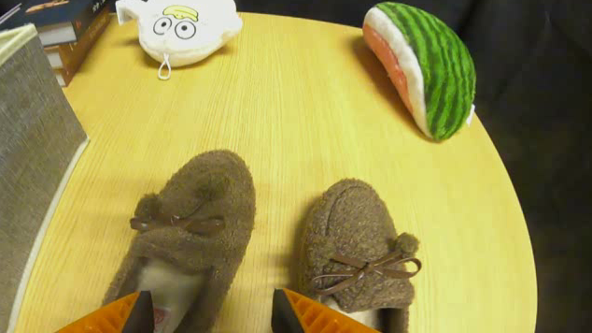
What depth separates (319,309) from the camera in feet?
0.397

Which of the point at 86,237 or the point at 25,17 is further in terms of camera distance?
the point at 25,17

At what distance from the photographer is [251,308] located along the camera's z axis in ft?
0.739

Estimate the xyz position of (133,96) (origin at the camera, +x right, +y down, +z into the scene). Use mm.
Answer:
(-215, -112, 362)

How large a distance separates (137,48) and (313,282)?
495mm

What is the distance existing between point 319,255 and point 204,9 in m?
0.401

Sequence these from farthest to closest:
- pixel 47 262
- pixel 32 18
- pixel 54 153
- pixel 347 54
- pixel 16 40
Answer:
pixel 347 54
pixel 32 18
pixel 54 153
pixel 47 262
pixel 16 40

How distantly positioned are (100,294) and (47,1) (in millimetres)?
549

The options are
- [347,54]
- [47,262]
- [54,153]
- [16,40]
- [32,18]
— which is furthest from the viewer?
[347,54]

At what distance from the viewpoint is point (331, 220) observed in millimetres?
232

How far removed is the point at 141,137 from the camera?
12.59 inches

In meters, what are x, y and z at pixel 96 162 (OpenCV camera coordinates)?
(-0.216, -0.006, 0.285)

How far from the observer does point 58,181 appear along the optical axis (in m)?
0.245

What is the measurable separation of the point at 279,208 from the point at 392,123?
0.230m

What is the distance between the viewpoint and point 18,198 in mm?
176

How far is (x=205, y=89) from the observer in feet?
1.296

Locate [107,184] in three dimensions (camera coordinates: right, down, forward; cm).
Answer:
(-19.1, 2.1, 27.1)

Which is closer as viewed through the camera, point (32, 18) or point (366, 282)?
point (366, 282)

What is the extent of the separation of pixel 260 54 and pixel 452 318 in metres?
0.502

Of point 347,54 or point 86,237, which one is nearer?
point 86,237

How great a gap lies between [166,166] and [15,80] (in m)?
0.184

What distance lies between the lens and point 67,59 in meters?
0.321

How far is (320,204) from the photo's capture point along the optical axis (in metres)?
0.251
